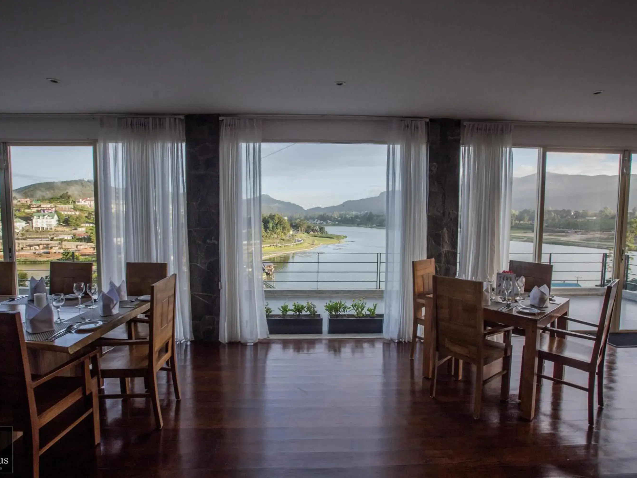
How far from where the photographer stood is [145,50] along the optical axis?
2213 millimetres

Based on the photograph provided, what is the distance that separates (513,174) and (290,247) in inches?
122

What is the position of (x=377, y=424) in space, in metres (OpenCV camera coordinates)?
(0.41, 1.28, 2.33)

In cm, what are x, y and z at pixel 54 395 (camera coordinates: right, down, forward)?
(-148, 87, 188)

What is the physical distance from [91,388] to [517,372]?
3426 millimetres

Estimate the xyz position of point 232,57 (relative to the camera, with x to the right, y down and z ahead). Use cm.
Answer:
(-60, -125, 232)

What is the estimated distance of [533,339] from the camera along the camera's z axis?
2.40 meters

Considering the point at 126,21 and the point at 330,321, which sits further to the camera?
the point at 330,321

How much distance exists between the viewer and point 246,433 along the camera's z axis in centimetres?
223

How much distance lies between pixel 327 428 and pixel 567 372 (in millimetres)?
2417

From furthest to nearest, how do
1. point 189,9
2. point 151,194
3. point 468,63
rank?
point 151,194, point 468,63, point 189,9

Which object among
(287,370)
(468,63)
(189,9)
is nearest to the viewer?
(189,9)

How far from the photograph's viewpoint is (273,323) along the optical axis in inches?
159

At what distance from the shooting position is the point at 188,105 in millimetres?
3377

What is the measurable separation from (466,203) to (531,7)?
7.89 feet

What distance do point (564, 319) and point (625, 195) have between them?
236 cm

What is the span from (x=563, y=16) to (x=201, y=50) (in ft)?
6.96

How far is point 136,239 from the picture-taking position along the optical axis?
374 centimetres

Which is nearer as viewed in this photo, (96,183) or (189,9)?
(189,9)

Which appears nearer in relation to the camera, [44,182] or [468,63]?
[468,63]

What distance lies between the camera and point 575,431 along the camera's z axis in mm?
2268

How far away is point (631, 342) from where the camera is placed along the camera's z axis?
3.85 m

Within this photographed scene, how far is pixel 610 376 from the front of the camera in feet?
10.0
